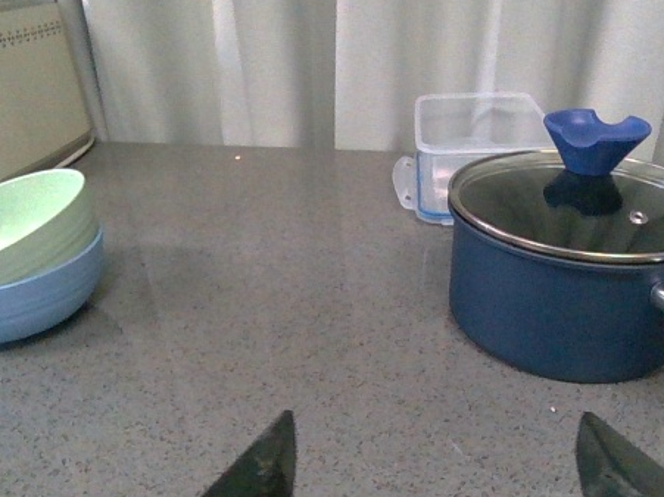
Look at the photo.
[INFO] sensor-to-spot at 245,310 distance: 0.423 m
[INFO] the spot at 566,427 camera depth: 0.304 m
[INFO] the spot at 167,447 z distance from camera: 0.306 m
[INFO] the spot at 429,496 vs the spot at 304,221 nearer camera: The spot at 429,496
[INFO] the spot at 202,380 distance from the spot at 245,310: 0.078 m
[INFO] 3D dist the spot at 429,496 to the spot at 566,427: 0.092 m
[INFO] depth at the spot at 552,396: 0.326 m
